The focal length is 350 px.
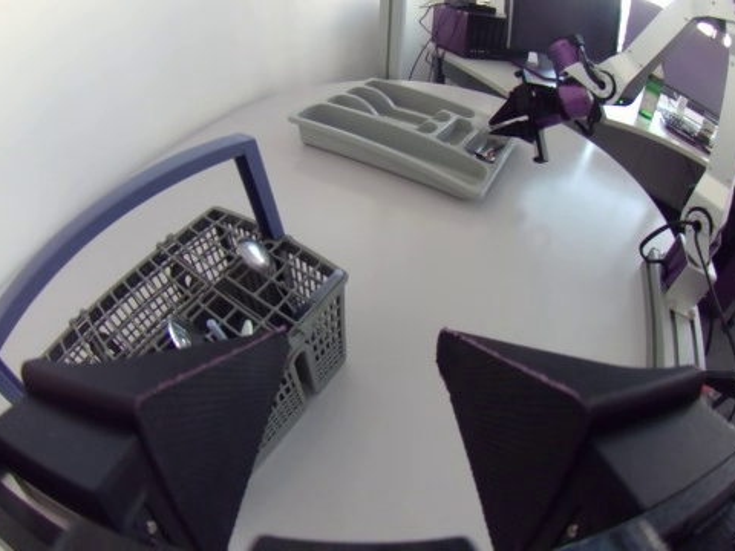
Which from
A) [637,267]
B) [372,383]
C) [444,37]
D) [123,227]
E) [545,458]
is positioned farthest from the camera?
[444,37]

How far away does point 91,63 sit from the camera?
36.9 cm

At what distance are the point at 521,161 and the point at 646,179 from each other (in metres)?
1.799

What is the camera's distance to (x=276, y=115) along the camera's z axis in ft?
2.251

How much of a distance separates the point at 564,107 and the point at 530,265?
0.245 meters

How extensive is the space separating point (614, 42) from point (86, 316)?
1.861 metres

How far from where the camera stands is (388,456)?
10.28 inches

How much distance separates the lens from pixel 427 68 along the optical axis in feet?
4.580

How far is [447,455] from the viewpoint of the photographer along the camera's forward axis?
0.855 feet

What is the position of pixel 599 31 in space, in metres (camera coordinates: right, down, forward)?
(0.987, -0.993, 0.933)

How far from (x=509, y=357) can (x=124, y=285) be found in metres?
0.263

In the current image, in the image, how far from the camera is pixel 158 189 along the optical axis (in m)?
0.145

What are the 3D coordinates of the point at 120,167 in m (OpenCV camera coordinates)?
(-0.485, -0.202, 0.529)

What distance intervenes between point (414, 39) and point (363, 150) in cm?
114.9

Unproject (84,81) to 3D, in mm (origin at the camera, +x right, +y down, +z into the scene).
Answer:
(-490, -322, 377)

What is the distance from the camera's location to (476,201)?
48.9 cm

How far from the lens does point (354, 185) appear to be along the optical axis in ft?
1.656

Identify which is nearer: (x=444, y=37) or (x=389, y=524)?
(x=389, y=524)

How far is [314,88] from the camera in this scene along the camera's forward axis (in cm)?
81.2

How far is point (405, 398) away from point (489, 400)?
23.7 cm

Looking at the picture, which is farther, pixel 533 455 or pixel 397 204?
pixel 397 204

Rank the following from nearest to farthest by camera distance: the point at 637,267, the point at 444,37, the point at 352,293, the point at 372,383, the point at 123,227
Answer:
the point at 372,383, the point at 352,293, the point at 637,267, the point at 123,227, the point at 444,37

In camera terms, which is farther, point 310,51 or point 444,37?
point 444,37
